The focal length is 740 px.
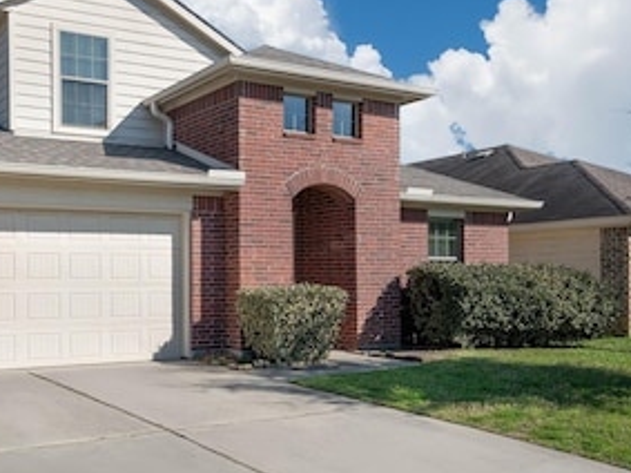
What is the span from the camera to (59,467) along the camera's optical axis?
5.57m

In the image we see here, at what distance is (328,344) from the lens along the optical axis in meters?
11.8

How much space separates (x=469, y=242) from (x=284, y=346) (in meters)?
6.55

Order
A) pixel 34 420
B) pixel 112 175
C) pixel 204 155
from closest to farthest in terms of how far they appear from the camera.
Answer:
1. pixel 34 420
2. pixel 112 175
3. pixel 204 155

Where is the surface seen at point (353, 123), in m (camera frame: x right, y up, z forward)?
(0.63, 2.00, 13.41)

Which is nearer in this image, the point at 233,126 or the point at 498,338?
the point at 233,126

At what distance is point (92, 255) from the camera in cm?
1092

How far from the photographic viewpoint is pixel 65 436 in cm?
653

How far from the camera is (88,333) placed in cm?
1081

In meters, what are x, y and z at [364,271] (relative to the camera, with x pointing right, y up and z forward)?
(0.82, -0.62, 13.38)

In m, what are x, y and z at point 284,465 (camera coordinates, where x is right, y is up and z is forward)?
(-0.27, -1.84, 5.95)

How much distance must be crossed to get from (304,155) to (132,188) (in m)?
3.05

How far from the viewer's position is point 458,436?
7209mm

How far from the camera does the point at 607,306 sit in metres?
15.9

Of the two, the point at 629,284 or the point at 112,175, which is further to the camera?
the point at 629,284

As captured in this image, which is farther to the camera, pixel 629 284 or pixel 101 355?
pixel 629 284

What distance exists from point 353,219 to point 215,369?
156 inches

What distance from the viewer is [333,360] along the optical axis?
39.5 ft

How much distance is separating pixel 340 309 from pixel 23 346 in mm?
4819

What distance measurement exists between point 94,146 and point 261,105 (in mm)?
2871

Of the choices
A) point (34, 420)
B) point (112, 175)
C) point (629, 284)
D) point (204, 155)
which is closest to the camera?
point (34, 420)

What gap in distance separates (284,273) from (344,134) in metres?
2.78

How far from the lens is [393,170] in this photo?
13748 mm
